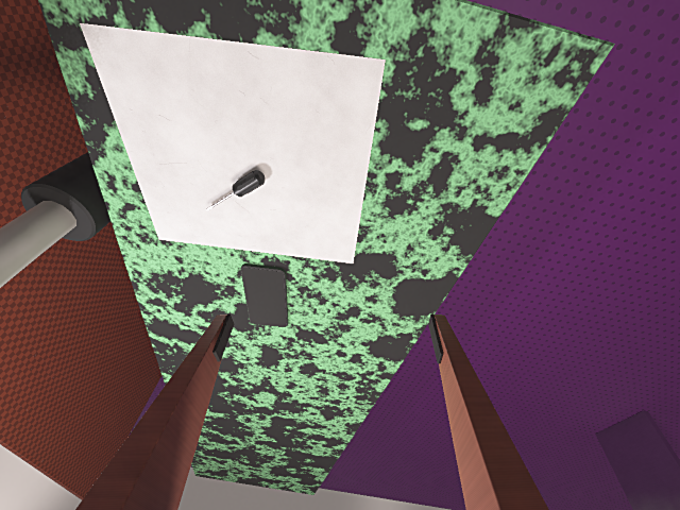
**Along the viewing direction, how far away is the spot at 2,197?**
60.8 cm

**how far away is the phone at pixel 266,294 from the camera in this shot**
49.6 cm

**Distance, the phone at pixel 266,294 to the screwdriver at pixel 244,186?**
19.8 cm

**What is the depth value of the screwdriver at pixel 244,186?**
35.9 cm

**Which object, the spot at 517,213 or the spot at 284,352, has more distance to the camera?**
the spot at 517,213

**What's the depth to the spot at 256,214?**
40.5 cm

